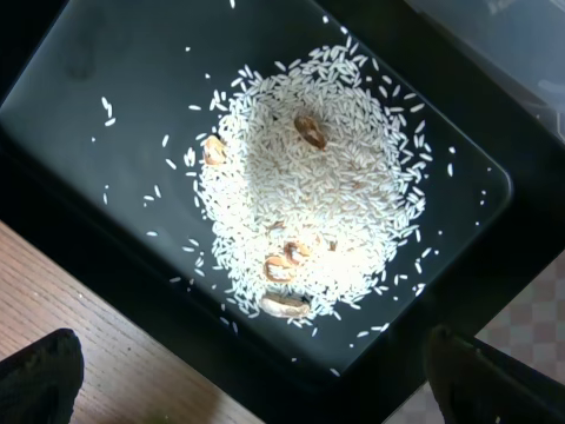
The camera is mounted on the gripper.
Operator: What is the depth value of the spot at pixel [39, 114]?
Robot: Around 200 millimetres.
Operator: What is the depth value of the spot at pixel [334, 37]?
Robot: Around 198 millimetres.
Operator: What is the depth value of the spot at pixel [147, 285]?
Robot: Around 207 millimetres.
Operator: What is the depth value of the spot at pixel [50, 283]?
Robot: Around 219 millimetres.
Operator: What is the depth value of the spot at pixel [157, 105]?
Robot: Around 200 millimetres.
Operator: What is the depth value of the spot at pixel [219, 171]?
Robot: Around 206 millimetres.
